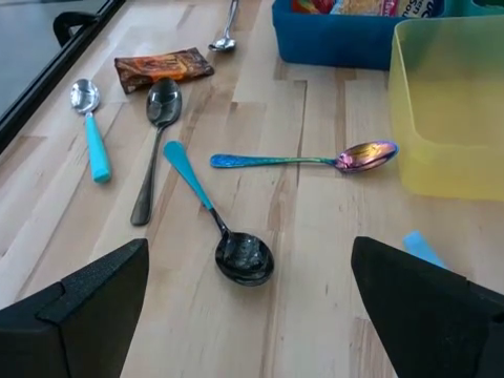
In a list sorted by decreasing x-coordinate, would an object exactly at the image centre come after or before the turquoise handle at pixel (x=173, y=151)?
A) after
B) before
B

Suppose the frame were flipped horizontally; would the iridescent rainbow spoon at pixel (x=368, y=155) then be rightward of the crinkled brown snack wrapper?
A) no
B) yes
A

If this image had been mistakenly mirrored left-to-right, on which side of the iridescent rainbow spoon at pixel (x=368, y=155) would the crinkled brown snack wrapper appear, left or right?
A) right
B) left
A

Which side of the dark metal spoon at pixel (x=165, y=96) is its near side to the gripper, left or right, as the camera sees it?
A) left
B) right
B

Suppose the turquoise handle gets flicked horizontally so it crosses the whole picture before leaving. Does it go left or right?
A) left
B) right
B

When handing tools across in bottom-to-top image order, which of the turquoise handle or the crinkled brown snack wrapper passes over first?
A) the turquoise handle
B) the crinkled brown snack wrapper
A

